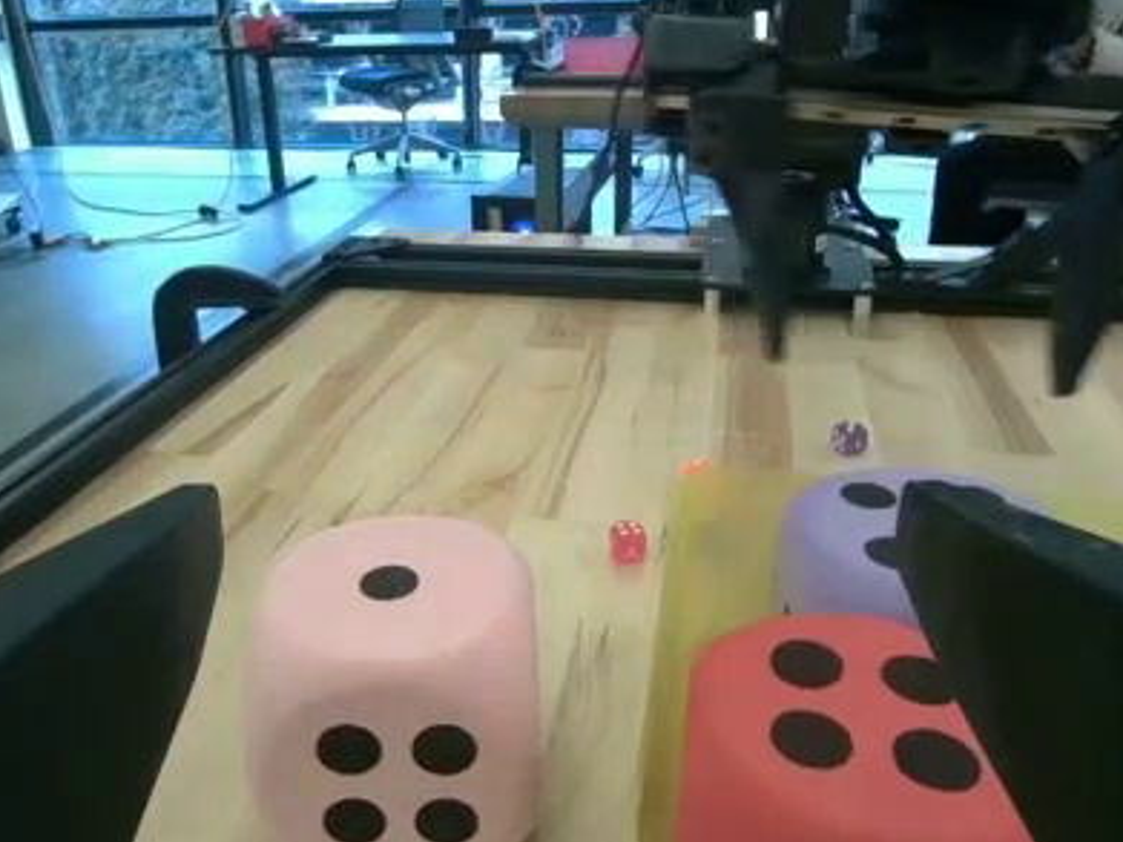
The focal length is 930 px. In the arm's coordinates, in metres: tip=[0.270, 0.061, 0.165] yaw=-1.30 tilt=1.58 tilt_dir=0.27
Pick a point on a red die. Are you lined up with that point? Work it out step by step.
Red die: at (837, 774)
Spot straight below the gripper: below the image
Offset right in the image ~ 0.061 m
Offset up in the image ~ 0.061 m
Image right, in the arm's axes = (cos(yaw), sin(yaw)) = (cos(-1.30), sin(-1.30)) = (0.267, -0.964)
Image up, in the arm's axes = (-sin(yaw), cos(yaw)) = (0.964, 0.267)
Move = offset right * image right + offset up * image up = 0.061 * (0.267, -0.964) + 0.061 * (0.964, 0.267) = (0.075, -0.043) m
Goal = tip + move = (0.270, 0.061) + (0.075, -0.043) = (0.345, 0.018) m
Length of the move = sqrt(0.075**2 + (-0.043)**2) = 0.086 m
Lined up (within 0.02 m)? 0.086 >= 0.02, so no
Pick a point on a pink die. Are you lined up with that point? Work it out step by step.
Pink die: at (397, 650)
Spot straight below the gripper: below the image
Offset right in the image ~ -0.039 m
Offset up in the image ~ 0.111 m
Image right, in the arm's axes = (cos(yaw), sin(yaw)) = (cos(-1.30), sin(-1.30)) = (0.267, -0.964)
Image up, in the arm's axes = (-sin(yaw), cos(yaw)) = (0.964, 0.267)
Move = offset right * image right + offset up * image up = -0.039 * (0.267, -0.964) + 0.111 * (0.964, 0.267) = (0.097, 0.067) m
Goal = tip + move = (0.270, 0.061) + (0.097, 0.067) = (0.367, 0.128) m
Length of the move = sqrt(0.097**2 + 0.067**2) = 0.118 m
Lined up (within 0.02 m)? 0.118 >= 0.02, so no
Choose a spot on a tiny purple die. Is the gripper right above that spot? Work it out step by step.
Tiny purple die: at (848, 438)
Spot straight below the gripper: below the image
Offset right in the image ~ 0.174 m
Offset up in the image ~ 0.352 m
Image right, in the arm's axes = (cos(yaw), sin(yaw)) = (cos(-1.30), sin(-1.30)) = (0.267, -0.964)
Image up, in the arm's axes = (-sin(yaw), cos(yaw)) = (0.964, 0.267)
Move = offset right * image right + offset up * image up = 0.174 * (0.267, -0.964) + 0.352 * (0.964, 0.267) = (0.386, -0.074) m
Goal = tip + move = (0.270, 0.061) + (0.386, -0.074) = (0.656, -0.013) m
Length of the move = sqrt(0.386**2 + (-0.074)**2) = 0.393 m
Lined up (within 0.02 m)? 0.393 >= 0.02, so no
